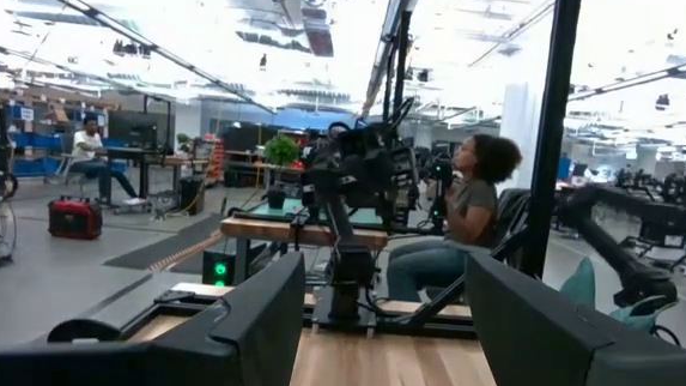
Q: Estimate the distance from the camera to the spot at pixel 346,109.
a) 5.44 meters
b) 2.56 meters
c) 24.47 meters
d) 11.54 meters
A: a
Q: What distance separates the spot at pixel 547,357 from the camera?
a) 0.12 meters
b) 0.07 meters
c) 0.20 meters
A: b
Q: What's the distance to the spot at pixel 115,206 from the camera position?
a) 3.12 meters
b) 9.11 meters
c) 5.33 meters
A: c
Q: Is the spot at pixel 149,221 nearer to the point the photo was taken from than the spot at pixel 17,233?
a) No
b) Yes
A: a
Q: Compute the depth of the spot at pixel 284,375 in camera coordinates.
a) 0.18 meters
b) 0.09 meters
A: b
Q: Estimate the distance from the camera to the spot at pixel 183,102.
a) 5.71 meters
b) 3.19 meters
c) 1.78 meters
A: a
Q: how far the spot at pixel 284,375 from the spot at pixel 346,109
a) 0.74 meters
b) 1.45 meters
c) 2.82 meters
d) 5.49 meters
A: d
